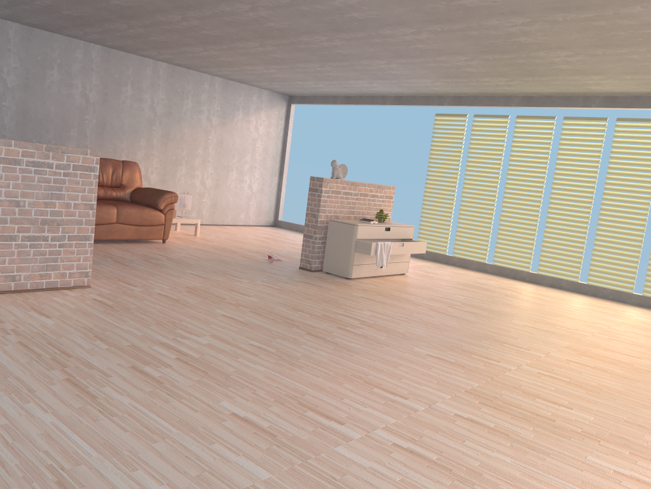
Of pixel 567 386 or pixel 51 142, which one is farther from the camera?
pixel 51 142

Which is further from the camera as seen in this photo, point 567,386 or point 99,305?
point 99,305

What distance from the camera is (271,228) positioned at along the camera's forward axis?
34.4ft

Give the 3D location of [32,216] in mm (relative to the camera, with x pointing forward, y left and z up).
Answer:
(3972, 2063, 195)

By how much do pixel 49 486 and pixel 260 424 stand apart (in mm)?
858

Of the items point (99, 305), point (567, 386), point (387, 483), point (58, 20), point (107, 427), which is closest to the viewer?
point (387, 483)

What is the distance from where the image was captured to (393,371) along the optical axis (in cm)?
330

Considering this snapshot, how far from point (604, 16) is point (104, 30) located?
5465 millimetres

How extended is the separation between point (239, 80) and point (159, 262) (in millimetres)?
4653

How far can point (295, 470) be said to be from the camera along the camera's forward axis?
2.07 m

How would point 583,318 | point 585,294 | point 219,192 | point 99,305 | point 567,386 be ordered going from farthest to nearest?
point 219,192 → point 585,294 → point 583,318 → point 99,305 → point 567,386

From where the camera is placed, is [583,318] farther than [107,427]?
Yes

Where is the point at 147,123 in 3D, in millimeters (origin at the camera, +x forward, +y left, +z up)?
(8496, 2687, 1816)

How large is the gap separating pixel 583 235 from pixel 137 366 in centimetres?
611

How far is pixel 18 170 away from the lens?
3852 mm

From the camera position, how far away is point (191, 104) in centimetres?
900

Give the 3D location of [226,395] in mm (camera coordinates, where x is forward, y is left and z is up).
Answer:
(2668, 468, -712)

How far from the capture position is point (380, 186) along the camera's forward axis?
7016mm

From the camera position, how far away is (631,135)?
6830mm

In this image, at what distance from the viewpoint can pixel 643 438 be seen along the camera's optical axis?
2770 mm

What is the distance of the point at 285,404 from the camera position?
8.67ft

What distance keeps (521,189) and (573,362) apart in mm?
4170

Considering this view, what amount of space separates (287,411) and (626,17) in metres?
3.68
